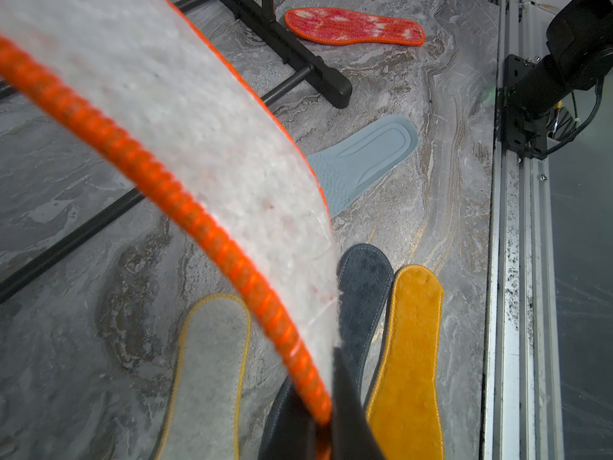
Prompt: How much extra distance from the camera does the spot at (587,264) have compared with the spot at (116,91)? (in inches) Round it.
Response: 11 inches

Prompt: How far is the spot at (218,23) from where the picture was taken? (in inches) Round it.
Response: 15 inches

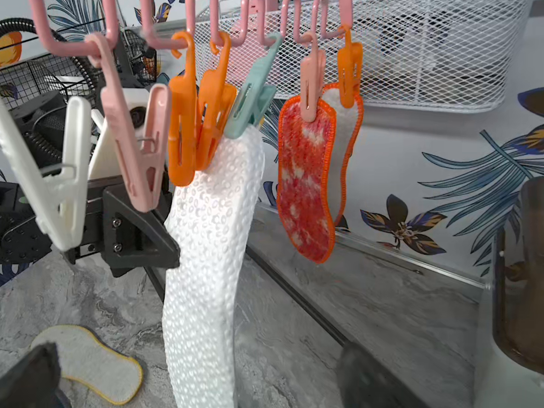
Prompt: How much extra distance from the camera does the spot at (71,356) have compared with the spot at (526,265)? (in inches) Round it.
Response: 5 inches

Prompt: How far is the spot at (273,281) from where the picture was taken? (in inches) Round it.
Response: 23 inches

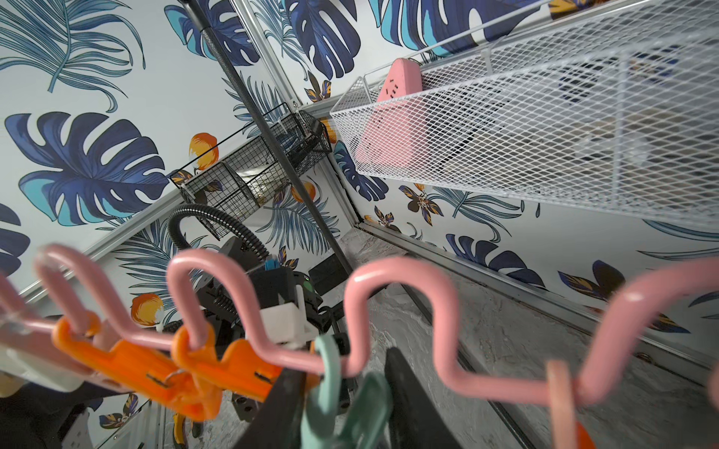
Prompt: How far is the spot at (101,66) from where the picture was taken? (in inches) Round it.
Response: 20 inches

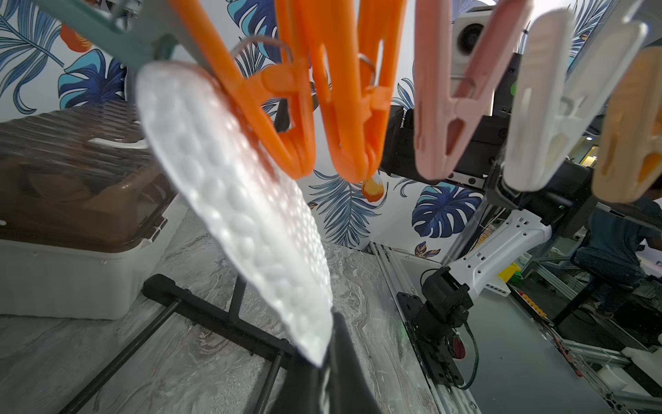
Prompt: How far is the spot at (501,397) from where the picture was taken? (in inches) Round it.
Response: 18 inches

